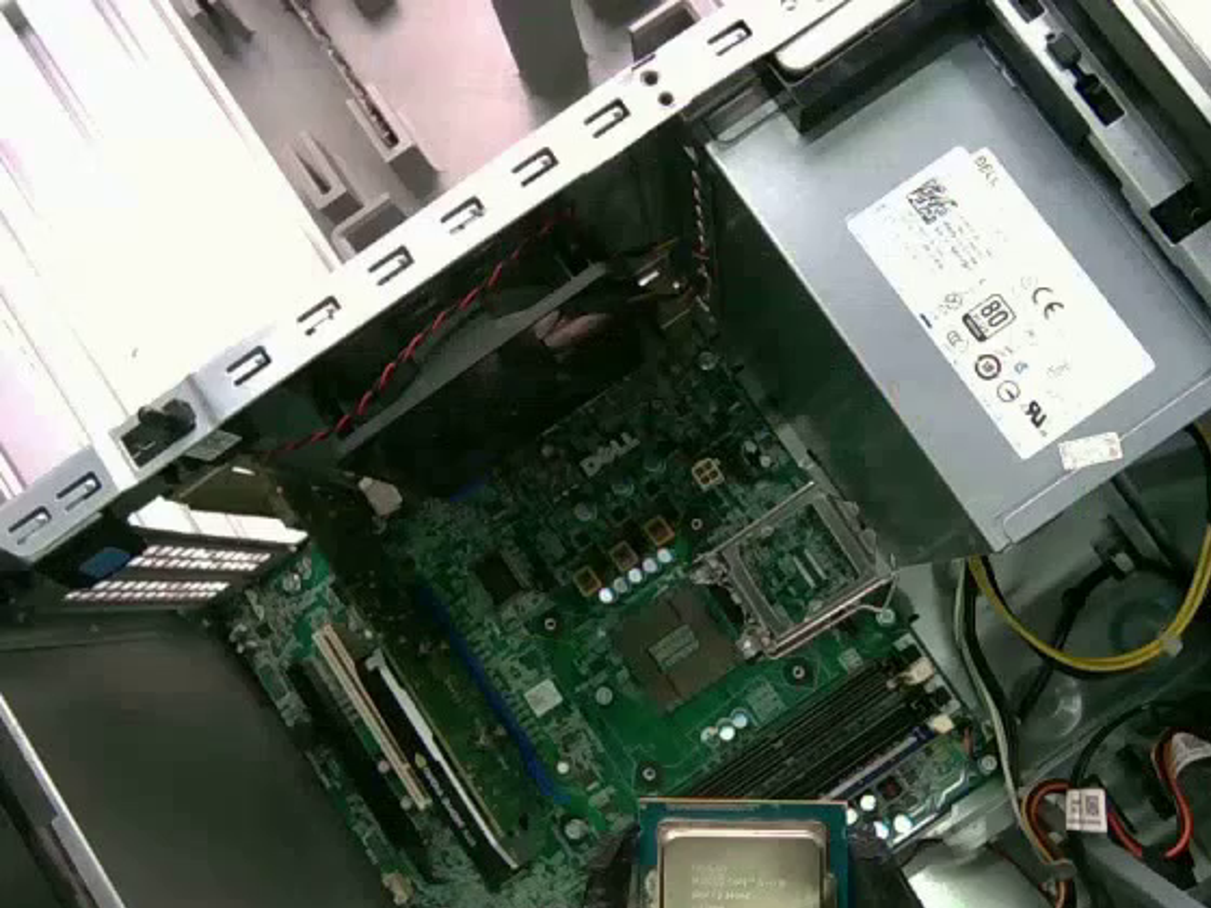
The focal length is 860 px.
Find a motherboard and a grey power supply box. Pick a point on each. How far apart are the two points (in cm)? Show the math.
Motherboard: pixel (636, 615), depth ≈ 36.1 cm
Grey power supply box: pixel (978, 340), depth ≈ 22.1 cm
Offset in the image plane ≈ 12.9 cm
Depth offset = 36.1 - 22.1 = 14.0 cm
Straight-line distance = √(offset in the image plane² + depth offset²) = √(12.9² + 14.0²) = 19.0 cm
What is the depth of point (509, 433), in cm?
34.6
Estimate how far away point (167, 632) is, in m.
0.339
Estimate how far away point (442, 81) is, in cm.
40.2
